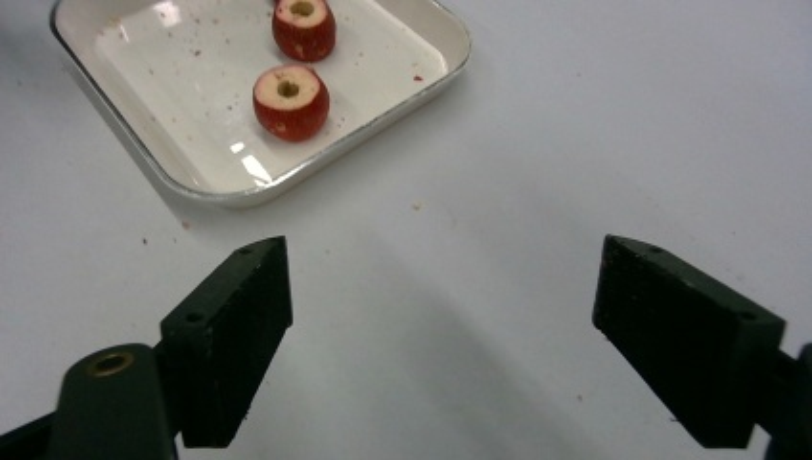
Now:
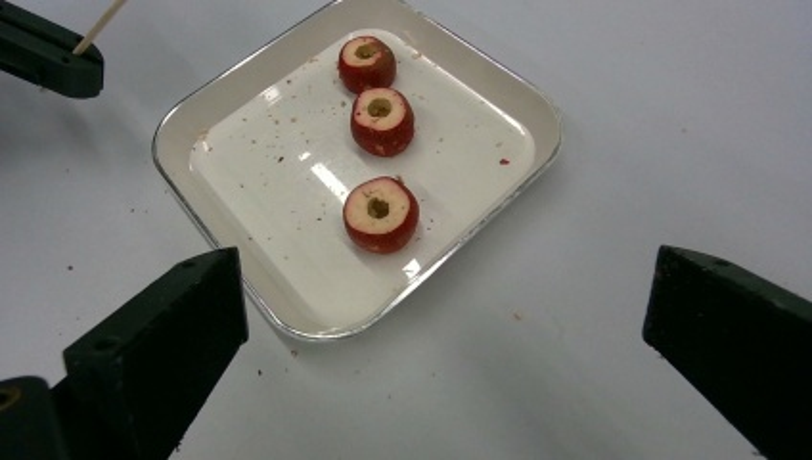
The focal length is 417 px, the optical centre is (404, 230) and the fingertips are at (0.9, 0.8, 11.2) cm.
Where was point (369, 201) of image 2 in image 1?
[280, 83]
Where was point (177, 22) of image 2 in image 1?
out of view
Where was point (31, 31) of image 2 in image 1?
out of view
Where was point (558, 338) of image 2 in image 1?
[451, 228]
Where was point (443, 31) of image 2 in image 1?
out of view
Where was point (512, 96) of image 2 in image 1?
[430, 22]
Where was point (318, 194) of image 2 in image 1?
[232, 87]
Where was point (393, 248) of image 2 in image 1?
[301, 134]
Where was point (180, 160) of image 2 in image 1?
[84, 38]
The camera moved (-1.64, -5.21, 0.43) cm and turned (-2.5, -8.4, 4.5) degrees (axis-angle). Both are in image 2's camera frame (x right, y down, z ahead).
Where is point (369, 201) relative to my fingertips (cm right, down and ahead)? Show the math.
Same point in image 1: (280, 83)
Lens distortion: small
Without the rotation = (280, 83) rotated by (2.5, 8.4, -4.5) degrees = (331, 75)
Disparity in y = 75 − 201 = -126 px
Pixels from centre = 75 − 230 = -155 px
Depth = (focal length × move down − pixels from centre × move ahead) / disparity = (417 × (-5.21) − (-155) × 0.43) / (-126) = (-2172.57 − (-66.65)) / (-126) = -2105.92 / (-126) = 16.7 cm
Right of the camera = (x − centre x) × depth / focal length = (369 − 404) × 16.7 / 417 = -1.4 cm
Down from the camera = (y − centre y) × depth / focal length = (201 − 230) × 16.7 / 417 = -1.2 cm
From the fingertips = (right, down, depth) − fingertips = (-1.4, -1.2, 16.7) − (0.9, 0.8, 11.2) = (-2.3, -2.0, 5.5) cm
Between the fingers? no
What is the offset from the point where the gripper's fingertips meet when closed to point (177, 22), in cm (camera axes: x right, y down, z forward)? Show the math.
Same point in image 1: out of view, so can't triangulate
Depth ≈ 26.2 cm
Right of the camera ≈ -14.4 cm
Down from the camera ≈ -13.3 cm
From the fingertips = (right, down, depth) − fingertips = (-14.4, -13.3, 26.2) − (0.9, 0.8, 11.2) = (-15.3, -14.1, 15.0) cm
Between the fingers? no
